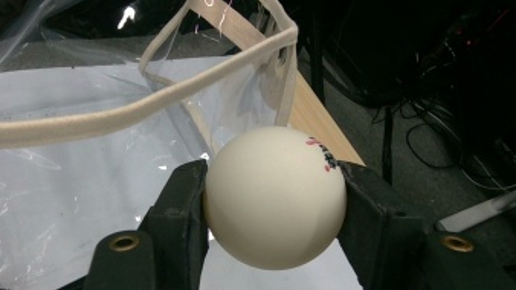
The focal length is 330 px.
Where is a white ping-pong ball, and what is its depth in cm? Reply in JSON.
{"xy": [274, 194], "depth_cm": 8.0}
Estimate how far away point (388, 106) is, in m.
1.595
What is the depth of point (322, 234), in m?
0.083
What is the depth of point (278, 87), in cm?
23.6
